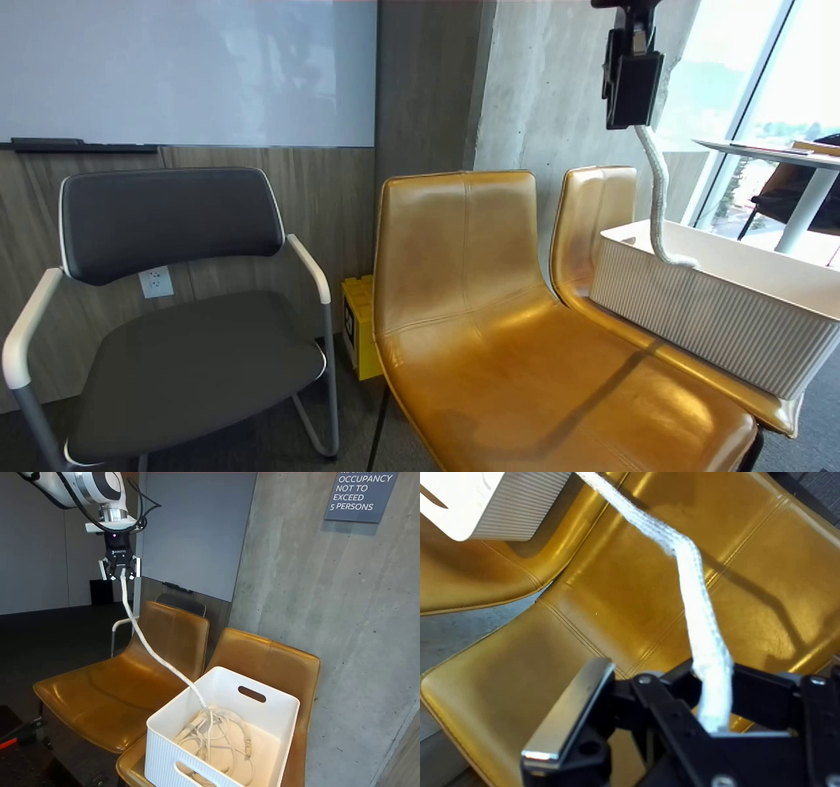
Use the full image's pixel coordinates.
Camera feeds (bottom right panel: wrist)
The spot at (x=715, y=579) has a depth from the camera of 52.6 cm.
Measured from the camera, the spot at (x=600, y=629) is 58.4 cm away.
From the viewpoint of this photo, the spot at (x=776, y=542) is 49.2 cm away.
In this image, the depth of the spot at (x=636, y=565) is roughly 55.4 cm.
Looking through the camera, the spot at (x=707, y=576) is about 52.9 cm away.
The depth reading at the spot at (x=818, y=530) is 47.7 cm.
